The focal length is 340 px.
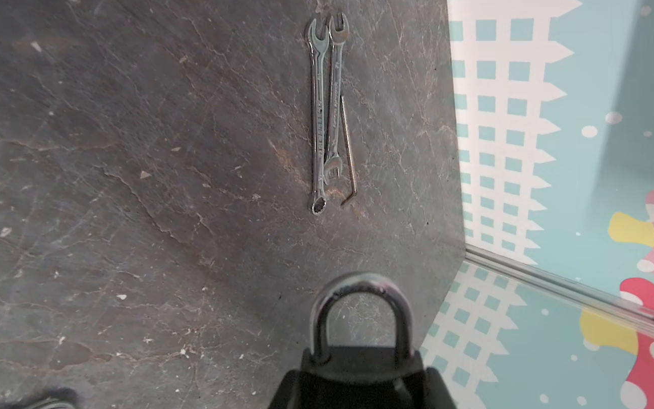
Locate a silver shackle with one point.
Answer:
[360,296]

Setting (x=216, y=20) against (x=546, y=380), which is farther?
(x=546, y=380)

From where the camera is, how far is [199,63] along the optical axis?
231 millimetres

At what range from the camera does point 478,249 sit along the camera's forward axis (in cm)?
84.0

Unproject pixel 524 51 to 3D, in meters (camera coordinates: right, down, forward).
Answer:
(0.292, -0.210, 0.469)

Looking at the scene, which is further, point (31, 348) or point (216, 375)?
point (216, 375)

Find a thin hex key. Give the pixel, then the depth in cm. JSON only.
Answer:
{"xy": [349, 147], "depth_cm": 36.6}

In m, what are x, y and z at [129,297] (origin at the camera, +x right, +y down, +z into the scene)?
(-0.129, 0.058, 0.238)

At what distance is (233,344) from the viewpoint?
0.317 metres

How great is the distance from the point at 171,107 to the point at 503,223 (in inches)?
28.43

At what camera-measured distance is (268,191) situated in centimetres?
30.2

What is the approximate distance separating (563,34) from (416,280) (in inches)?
16.61

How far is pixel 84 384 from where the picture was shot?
23.1cm

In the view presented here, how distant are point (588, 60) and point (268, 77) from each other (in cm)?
43.9

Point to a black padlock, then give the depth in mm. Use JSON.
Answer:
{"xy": [358, 378], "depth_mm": 85}

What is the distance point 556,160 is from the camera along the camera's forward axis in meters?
0.552

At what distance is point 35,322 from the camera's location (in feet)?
0.667

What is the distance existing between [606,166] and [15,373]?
70.6 centimetres

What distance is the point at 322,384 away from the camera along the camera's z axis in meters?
0.086

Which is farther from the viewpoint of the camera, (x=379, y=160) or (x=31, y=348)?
(x=379, y=160)
